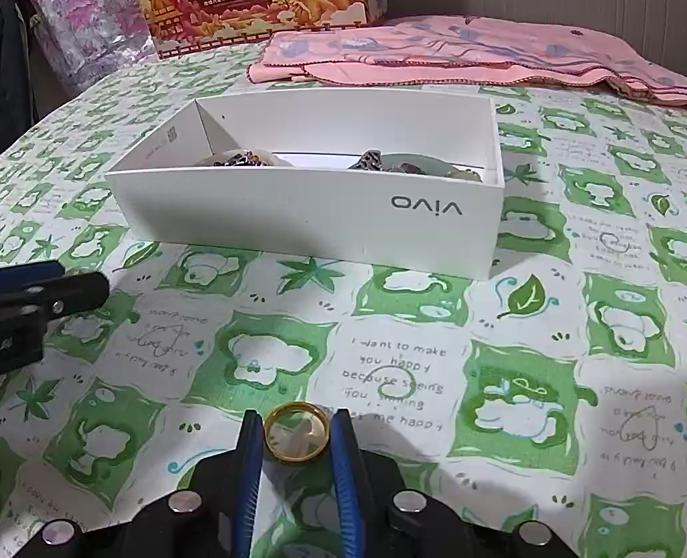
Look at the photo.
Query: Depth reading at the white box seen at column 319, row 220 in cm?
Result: 16.7 cm.
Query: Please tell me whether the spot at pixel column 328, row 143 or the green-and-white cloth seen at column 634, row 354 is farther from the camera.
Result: The spot at pixel column 328, row 143.
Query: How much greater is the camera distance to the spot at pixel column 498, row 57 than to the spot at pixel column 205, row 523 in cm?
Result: 27.6 cm.
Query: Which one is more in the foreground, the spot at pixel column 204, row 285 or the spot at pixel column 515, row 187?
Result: The spot at pixel column 204, row 285.
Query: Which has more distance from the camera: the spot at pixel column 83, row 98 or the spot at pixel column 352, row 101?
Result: The spot at pixel column 83, row 98.
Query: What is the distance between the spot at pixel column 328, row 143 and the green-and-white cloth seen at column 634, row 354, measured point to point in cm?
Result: 19.8 cm.
